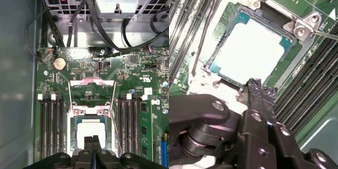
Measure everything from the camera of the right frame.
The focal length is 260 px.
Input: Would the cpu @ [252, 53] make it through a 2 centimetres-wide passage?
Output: no
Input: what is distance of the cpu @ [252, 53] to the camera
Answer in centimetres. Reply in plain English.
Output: It's about 19.9 centimetres away.
